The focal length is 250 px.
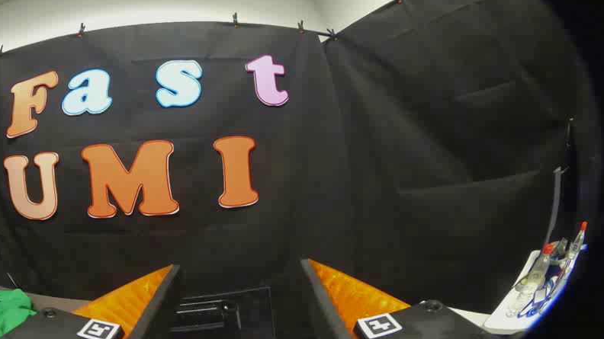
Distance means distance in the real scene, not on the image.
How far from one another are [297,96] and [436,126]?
0.660 metres

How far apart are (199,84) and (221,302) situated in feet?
3.096

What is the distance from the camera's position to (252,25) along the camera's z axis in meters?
1.158

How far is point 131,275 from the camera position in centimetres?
74.0

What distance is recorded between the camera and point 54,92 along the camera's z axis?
640mm

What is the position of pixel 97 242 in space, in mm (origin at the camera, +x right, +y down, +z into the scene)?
(-777, 345, 694)

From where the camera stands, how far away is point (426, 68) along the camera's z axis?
889 mm

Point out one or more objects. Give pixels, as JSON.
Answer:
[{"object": "white tray", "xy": [506, 324]}]

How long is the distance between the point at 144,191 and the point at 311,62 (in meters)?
1.109

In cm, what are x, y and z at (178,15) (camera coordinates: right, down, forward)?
(-64.1, -103.4, 104.3)

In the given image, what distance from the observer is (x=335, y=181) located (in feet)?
3.721

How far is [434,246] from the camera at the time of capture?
87.0 centimetres

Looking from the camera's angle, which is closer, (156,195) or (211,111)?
(156,195)

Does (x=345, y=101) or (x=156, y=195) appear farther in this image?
(x=345, y=101)

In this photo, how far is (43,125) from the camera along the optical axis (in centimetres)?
60.7

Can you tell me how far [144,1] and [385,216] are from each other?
6.231 ft

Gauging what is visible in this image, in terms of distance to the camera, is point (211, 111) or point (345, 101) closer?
point (211, 111)

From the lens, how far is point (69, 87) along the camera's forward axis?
26.73 inches
